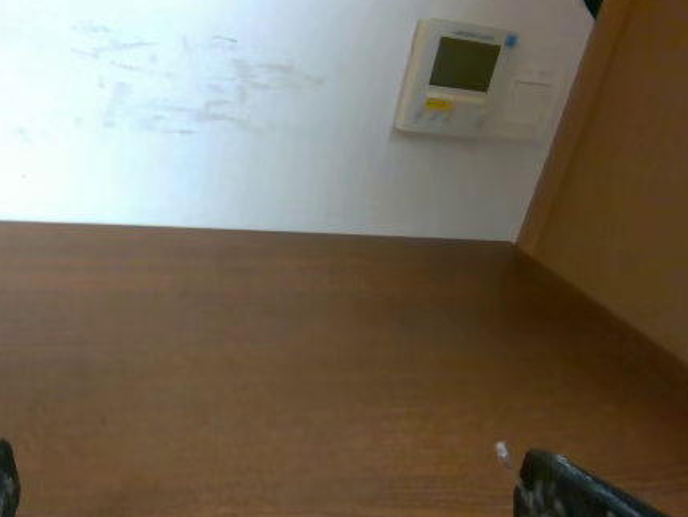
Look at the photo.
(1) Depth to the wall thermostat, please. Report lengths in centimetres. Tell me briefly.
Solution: From the viewpoint of this photo, the wall thermostat is 63.3 centimeters away.
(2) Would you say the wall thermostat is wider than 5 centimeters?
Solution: Yes.
